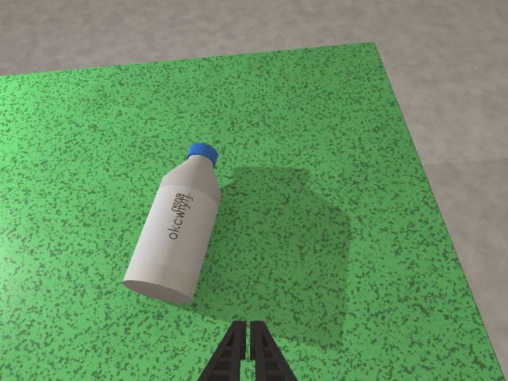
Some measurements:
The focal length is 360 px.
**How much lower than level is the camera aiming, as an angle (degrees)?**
59

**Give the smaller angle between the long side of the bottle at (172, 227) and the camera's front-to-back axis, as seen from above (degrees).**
16

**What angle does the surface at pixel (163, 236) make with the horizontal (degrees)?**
0

